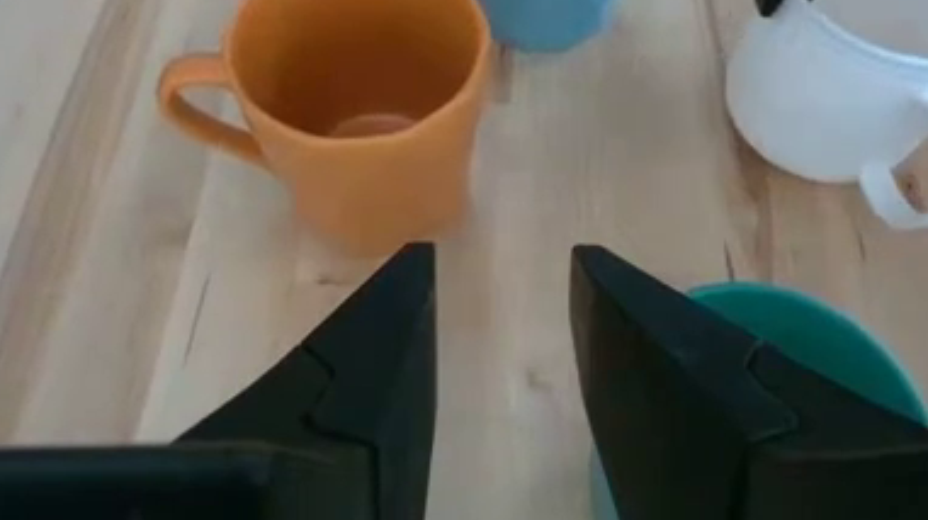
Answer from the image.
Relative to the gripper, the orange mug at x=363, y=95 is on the left.
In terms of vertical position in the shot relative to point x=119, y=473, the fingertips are further up.
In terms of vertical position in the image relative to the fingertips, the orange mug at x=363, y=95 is further up.
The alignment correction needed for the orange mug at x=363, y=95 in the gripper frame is 4.6cm to the left and 4.0cm down.
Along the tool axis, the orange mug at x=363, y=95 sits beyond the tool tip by 21.6cm.
